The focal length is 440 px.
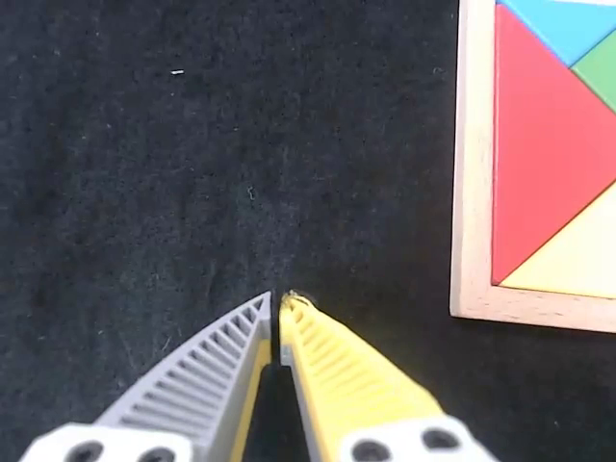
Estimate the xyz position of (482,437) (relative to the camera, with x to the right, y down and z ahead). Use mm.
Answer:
(55, 63, 131)

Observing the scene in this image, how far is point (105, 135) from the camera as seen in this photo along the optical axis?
5.52 inches

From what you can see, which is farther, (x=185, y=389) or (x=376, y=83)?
(x=376, y=83)

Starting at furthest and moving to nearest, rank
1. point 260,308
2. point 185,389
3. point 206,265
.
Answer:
point 206,265
point 260,308
point 185,389

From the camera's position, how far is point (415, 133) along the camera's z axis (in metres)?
0.142

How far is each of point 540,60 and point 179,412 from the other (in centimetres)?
14.7

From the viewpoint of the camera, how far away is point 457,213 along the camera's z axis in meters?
0.138

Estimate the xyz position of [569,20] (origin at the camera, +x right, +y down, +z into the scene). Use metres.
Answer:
(0.090, -0.068, 0.145)

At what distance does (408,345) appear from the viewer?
13.4cm

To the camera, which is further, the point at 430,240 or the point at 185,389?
the point at 430,240

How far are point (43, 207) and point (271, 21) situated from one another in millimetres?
94

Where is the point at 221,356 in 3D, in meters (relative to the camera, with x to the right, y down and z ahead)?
(-0.017, 0.029, 0.097)

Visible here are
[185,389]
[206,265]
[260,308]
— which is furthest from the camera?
[206,265]

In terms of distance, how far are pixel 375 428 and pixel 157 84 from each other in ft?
0.395

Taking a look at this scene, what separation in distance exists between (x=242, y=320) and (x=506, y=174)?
0.305 feet

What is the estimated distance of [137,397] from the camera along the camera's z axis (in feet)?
0.276

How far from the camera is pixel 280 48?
14.4cm

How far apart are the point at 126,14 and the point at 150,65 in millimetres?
19

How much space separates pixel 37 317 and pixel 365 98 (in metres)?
0.123

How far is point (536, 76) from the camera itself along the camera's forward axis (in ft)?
0.466

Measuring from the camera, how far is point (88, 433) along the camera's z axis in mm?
71

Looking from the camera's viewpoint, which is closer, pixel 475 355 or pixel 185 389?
pixel 185 389

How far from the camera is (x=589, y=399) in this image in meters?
0.132
